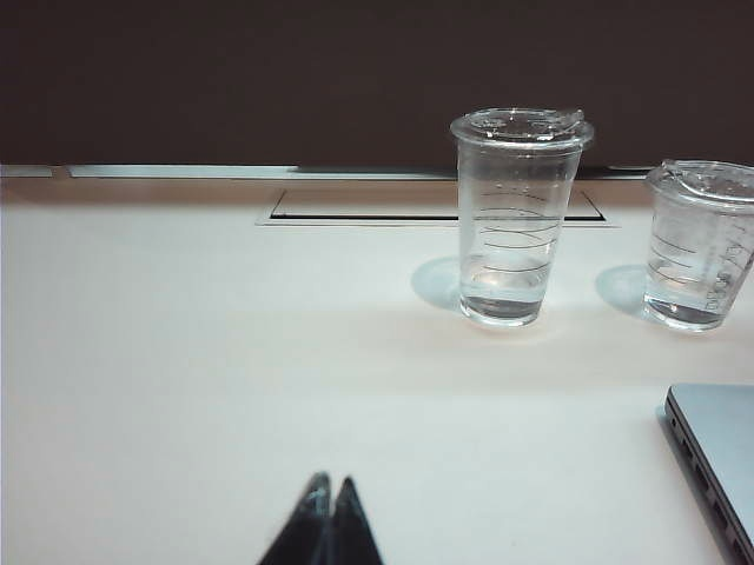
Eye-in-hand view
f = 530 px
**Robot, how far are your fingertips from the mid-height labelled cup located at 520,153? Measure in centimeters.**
28.3 centimeters

